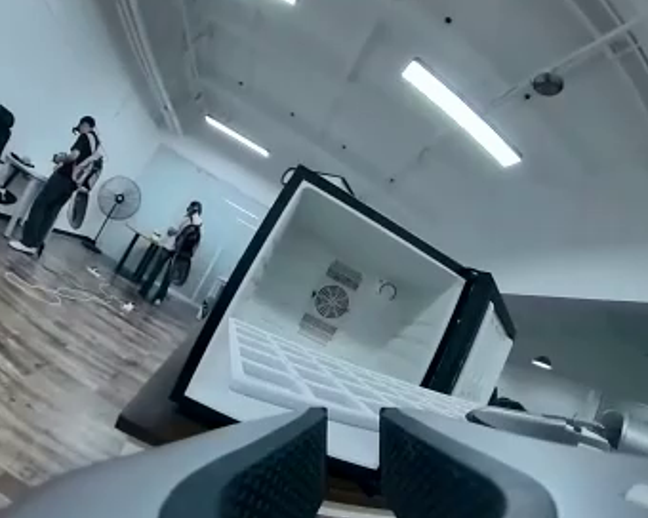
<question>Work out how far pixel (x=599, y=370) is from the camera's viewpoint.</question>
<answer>Around 297.7 cm.</answer>
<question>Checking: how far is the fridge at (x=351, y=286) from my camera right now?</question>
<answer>Close to 70.0 cm.</answer>
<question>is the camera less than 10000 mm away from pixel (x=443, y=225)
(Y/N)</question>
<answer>Y.</answer>
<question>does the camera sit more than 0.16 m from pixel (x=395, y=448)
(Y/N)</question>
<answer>N.</answer>
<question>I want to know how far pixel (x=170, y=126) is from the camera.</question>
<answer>That's 475.1 cm.</answer>
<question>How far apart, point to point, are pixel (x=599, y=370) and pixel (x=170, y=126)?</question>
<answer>Around 817.3 cm.</answer>
